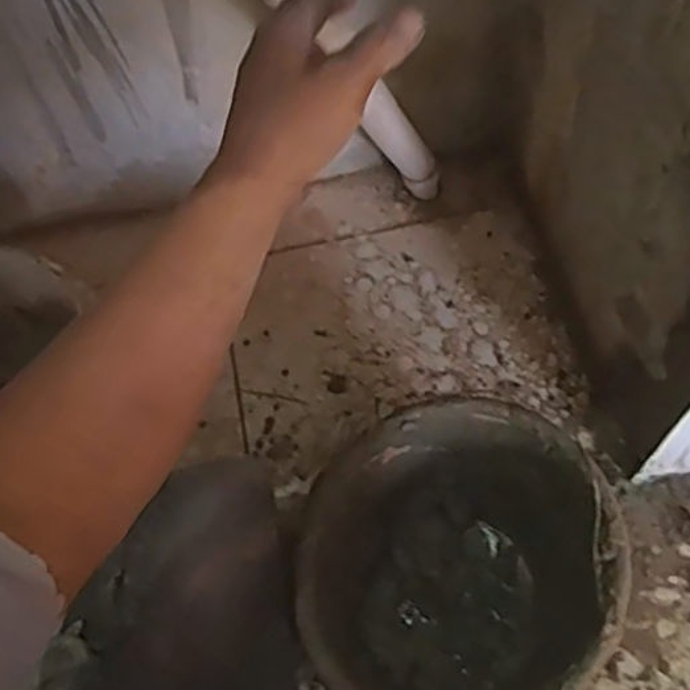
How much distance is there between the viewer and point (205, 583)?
0.60m

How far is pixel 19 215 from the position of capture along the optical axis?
3.497 ft

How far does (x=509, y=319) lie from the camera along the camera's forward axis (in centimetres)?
98.5

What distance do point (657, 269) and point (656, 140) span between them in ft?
0.40

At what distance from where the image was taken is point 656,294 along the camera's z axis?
74.7 cm

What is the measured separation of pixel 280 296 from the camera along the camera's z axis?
1.01m

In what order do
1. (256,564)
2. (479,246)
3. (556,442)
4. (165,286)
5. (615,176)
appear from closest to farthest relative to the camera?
(165,286) < (256,564) < (556,442) < (615,176) < (479,246)

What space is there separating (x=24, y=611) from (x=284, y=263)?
0.75 m

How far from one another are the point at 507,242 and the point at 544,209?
0.209ft

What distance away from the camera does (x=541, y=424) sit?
0.70 metres

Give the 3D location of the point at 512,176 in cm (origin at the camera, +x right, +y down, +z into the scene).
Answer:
(22.6, -22.8, 105.8)

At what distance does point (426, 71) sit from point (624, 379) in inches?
17.79

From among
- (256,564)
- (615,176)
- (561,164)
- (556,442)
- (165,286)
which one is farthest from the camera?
(561,164)

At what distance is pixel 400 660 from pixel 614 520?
261 millimetres

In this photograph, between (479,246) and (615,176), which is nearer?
(615,176)

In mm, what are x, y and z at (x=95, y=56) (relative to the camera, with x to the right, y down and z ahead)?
(-286, -331, 900)

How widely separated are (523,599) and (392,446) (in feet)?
0.81

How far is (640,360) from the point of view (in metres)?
0.82

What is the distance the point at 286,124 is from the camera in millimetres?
372

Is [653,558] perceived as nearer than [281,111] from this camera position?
No

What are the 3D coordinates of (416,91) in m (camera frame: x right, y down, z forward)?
(0.091, -0.325, 1.005)

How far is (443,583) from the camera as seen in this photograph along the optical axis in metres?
0.83
